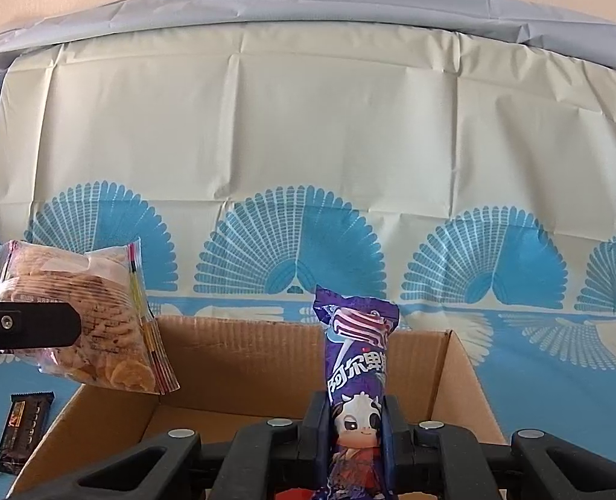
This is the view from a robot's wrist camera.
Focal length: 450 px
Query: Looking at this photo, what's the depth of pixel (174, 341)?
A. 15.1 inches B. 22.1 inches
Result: A. 15.1 inches
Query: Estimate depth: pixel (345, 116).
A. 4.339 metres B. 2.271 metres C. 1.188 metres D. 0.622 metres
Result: D. 0.622 metres
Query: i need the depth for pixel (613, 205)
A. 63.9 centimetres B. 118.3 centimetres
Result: A. 63.9 centimetres
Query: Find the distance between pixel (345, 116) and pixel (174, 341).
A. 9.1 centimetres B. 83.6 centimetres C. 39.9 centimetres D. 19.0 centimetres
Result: C. 39.9 centimetres
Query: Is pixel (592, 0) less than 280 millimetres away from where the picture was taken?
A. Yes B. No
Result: B. No
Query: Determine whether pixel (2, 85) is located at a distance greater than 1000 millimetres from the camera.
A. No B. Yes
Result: A. No
